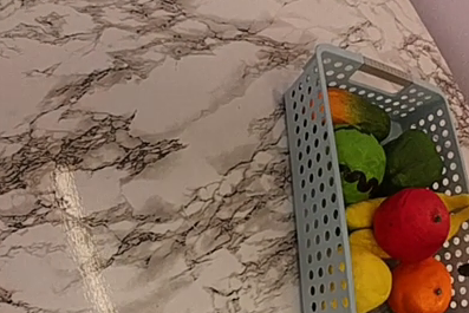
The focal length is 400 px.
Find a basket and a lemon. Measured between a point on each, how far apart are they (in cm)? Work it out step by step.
Basket: at (417, 106), depth ~ 48.8 cm
Lemon: at (372, 278), depth ~ 32.8 cm
Offset across the image ~ 21.3 cm
Depth offset = 48.8 - 32.8 = 16.0 cm
Straight-line distance = sqrt(offset across the image**2 + depth offset**2) = sqrt(21.3**2 + 16.0**2) = 26.6 cm
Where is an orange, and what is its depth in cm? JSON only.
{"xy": [422, 287], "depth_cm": 37.0}
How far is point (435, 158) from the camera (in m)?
0.434
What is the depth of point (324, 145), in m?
0.356
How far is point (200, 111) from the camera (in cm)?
39.2
